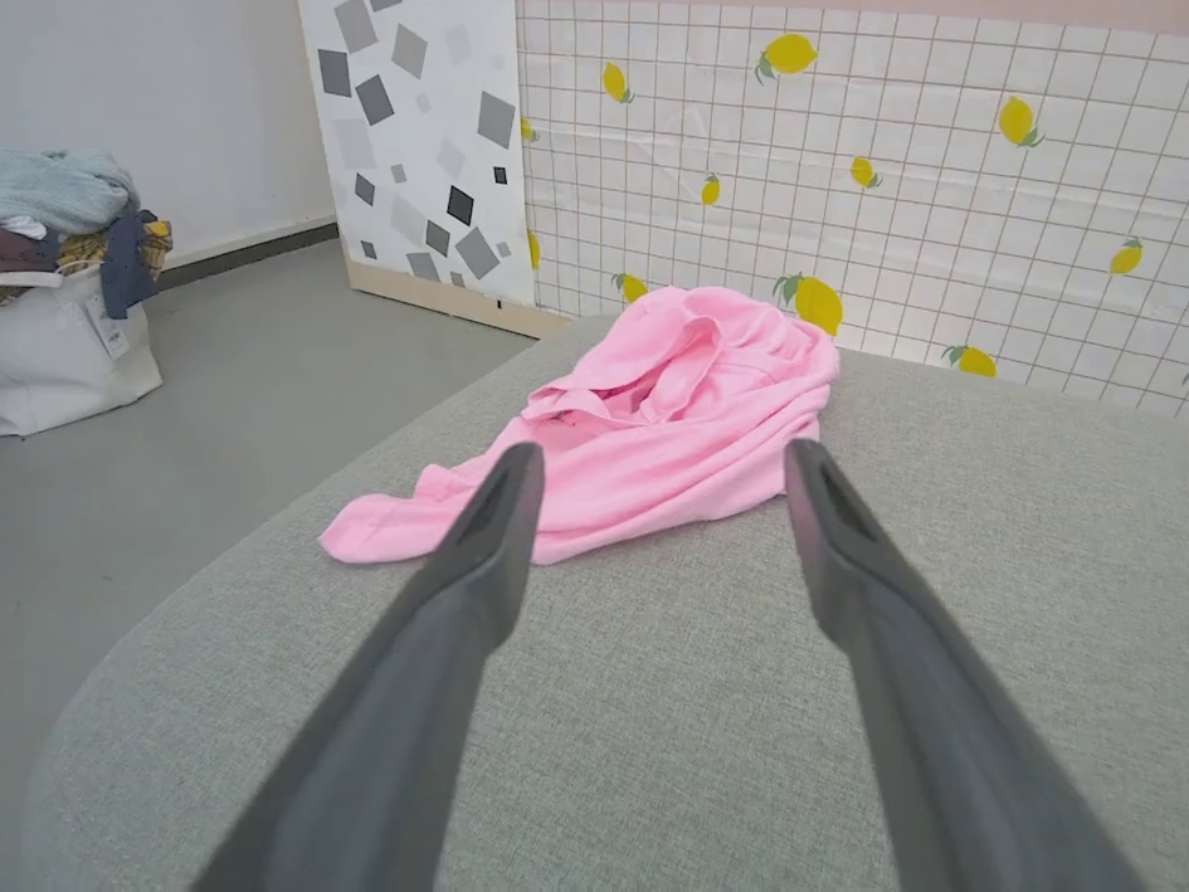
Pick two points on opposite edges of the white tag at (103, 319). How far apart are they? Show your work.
Real size ≈ 10.9 cm
Edges: (89, 295), (123, 354)
Size in the image = √((123 − 89)² + (354 − 295)²) = 68 px
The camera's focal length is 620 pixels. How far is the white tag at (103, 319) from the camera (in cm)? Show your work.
Depth = focal length × real size ÷ size in the image = 620 × 10.9 ÷ 68 = 99.4 cm
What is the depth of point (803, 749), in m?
0.218
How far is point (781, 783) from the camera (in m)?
0.209
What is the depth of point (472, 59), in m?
1.057
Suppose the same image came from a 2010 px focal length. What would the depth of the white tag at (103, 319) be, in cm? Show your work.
Depth = focal length × real size ÷ size in the image = 2010 × 10.9 ÷ 68 = 322.2 cm
